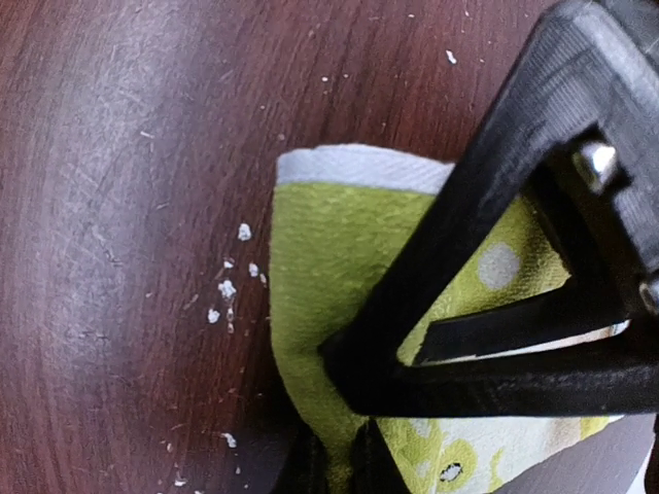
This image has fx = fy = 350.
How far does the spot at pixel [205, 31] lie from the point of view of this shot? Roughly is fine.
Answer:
76 millimetres
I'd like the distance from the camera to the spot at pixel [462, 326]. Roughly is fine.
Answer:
86 millimetres
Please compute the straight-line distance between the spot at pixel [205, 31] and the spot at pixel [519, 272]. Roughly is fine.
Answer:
116 millimetres
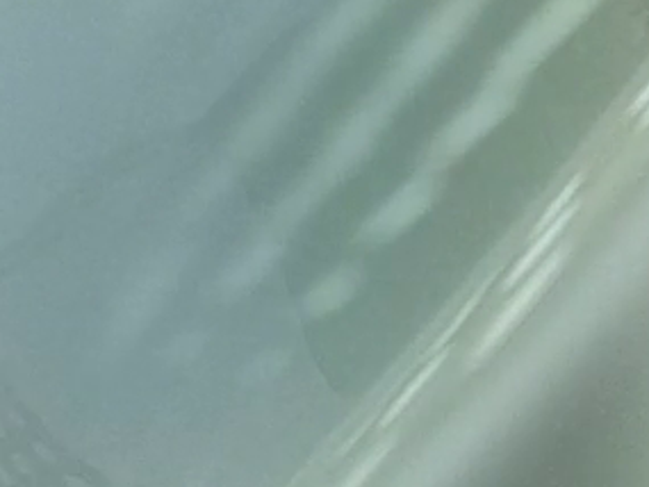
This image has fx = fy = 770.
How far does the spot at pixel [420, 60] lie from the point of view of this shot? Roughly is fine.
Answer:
120 millimetres
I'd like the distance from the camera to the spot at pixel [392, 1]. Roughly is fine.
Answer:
118 millimetres
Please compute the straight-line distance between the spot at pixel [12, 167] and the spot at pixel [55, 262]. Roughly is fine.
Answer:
23 millimetres
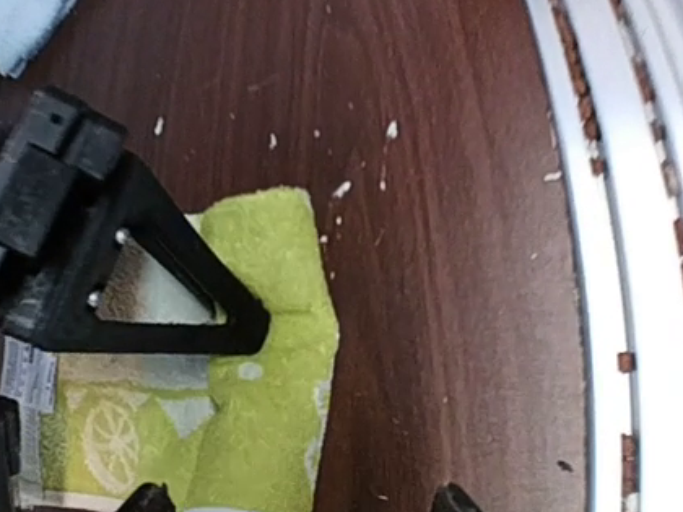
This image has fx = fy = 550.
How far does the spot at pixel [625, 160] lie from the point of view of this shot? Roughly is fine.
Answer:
197 millimetres
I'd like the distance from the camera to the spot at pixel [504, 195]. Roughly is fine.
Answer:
206 millimetres
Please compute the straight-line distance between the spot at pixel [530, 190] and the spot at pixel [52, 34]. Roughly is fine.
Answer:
305 millimetres
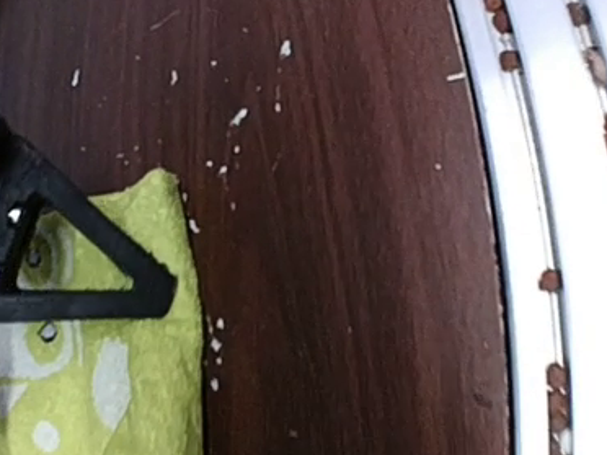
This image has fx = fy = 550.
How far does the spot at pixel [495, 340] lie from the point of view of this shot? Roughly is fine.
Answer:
167 millimetres
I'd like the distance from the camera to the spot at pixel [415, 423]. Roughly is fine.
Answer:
171 millimetres
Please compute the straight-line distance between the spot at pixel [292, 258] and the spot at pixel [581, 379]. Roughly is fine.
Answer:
107 millimetres
